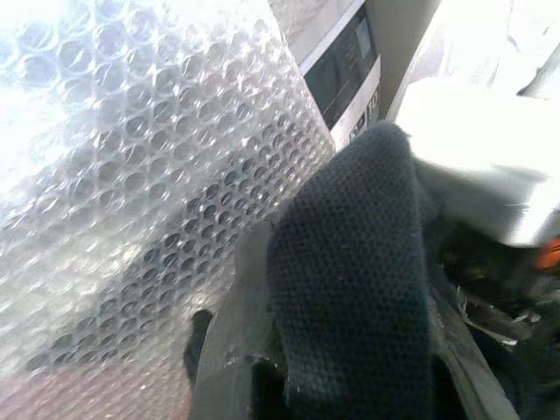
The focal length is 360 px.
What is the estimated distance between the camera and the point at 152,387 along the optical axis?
0.188 m

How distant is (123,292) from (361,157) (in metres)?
0.118

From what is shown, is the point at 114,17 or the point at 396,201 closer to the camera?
the point at 396,201

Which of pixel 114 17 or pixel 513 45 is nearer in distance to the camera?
pixel 114 17

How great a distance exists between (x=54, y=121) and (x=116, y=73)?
0.069ft

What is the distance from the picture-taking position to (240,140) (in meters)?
0.148

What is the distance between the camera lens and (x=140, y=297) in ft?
0.493

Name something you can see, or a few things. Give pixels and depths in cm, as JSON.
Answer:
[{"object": "dark knit garment", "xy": [351, 289], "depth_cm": 5.5}]

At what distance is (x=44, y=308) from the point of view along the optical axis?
119 millimetres

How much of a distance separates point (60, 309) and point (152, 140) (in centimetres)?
6.8

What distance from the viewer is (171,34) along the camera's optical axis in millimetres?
105

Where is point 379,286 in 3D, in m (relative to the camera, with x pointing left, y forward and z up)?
(-0.015, 0.055, -0.012)

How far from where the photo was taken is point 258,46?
0.135m

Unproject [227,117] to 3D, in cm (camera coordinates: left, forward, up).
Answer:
(2.1, 13.4, 3.5)

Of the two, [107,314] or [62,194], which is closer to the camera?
[62,194]

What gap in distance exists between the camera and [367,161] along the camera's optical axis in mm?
62

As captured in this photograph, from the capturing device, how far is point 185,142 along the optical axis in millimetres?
124
